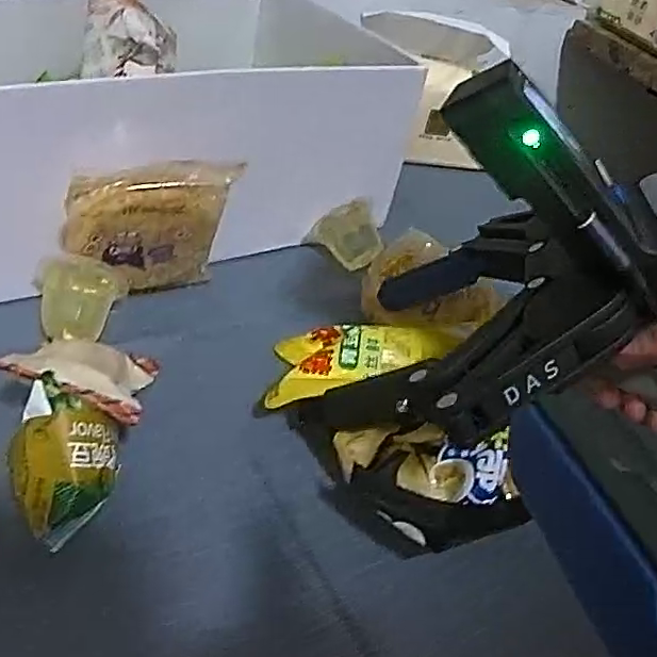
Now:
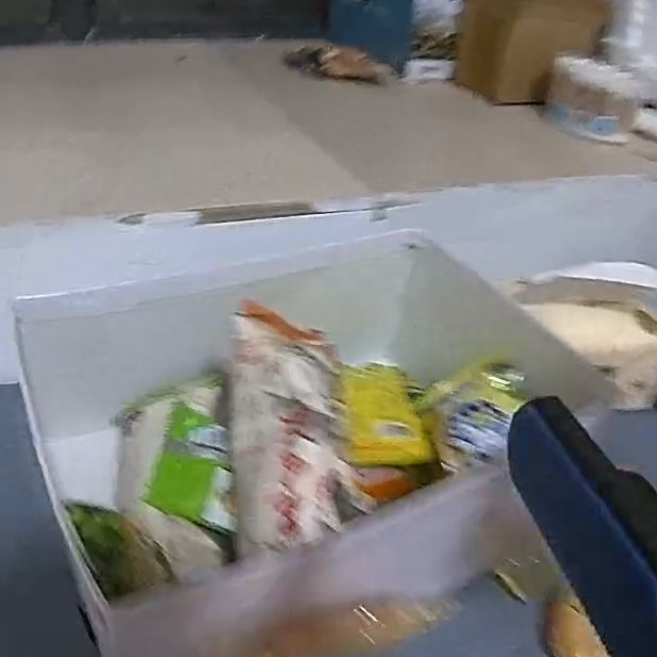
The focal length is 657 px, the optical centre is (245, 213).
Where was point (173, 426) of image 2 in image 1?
hidden
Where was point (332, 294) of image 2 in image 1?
[190, 25]
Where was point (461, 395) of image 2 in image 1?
hidden
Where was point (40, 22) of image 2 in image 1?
out of view
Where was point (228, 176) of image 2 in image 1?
out of view
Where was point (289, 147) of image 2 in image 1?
out of view
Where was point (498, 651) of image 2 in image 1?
[317, 303]
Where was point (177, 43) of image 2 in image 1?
out of view
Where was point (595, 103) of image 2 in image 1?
out of view
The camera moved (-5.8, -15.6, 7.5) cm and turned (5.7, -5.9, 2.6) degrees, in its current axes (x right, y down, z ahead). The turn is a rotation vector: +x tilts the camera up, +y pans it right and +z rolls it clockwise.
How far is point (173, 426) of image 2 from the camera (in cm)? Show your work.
In image 1: hidden, so can't triangulate
Depth by eye ≈ 35.9 cm
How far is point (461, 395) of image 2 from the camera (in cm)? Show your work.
In image 1: hidden, so can't triangulate
Depth by eye ≈ 36.7 cm
